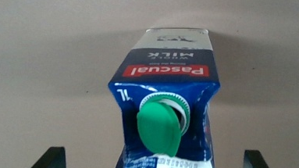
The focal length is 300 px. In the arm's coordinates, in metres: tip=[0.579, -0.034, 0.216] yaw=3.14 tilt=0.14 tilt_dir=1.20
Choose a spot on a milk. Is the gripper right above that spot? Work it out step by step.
Milk: pixel (166, 95)
Where the gripper would land: (157, 154)
Offset right in the picture ~ 0.004 m
Offset up in the picture ~ 0.030 m
Picture right, in the arm's axes = (cos(yaw), sin(yaw)) = (cos(3.14), sin(3.14)) = (-1.000, 0.002)
Picture up, in the arm's axes = (-sin(yaw), cos(yaw)) = (-0.002, -1.000)
Move = offset right * picture right + offset up * picture up = 0.004 * (-1.000, 0.002) + 0.030 * (-0.002, -1.000) = (-0.004, -0.030) m
New position = tip + move = (0.579, -0.034) + (-0.004, -0.030) = (0.575, -0.064) m
Length of the move = sqrt((-0.004)**2 + (-0.030)**2) = 0.030 m
Lined up (within 0.02 m)? 0.030 >= 0.02, so no
